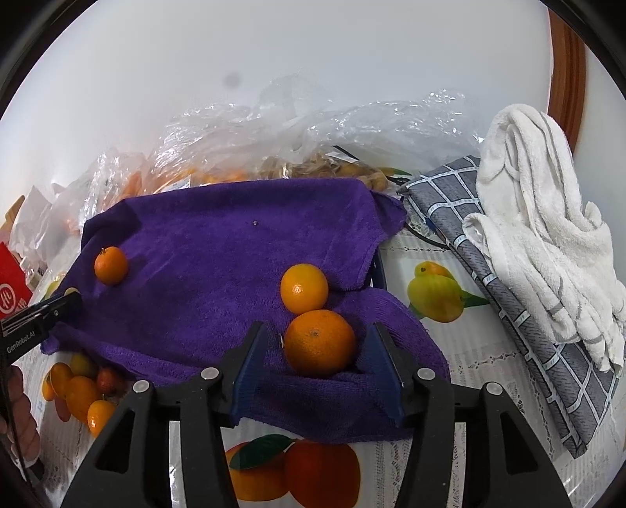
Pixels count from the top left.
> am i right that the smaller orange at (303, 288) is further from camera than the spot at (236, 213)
nope
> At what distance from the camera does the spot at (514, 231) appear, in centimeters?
Roughly 14.8 cm.
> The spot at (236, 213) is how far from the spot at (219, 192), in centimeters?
Roughly 3.3 cm.
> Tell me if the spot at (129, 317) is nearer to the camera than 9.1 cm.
nope
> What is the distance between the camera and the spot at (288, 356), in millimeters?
About 129 mm from the camera.
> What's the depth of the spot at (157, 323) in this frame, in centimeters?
Approximately 16.2 cm.
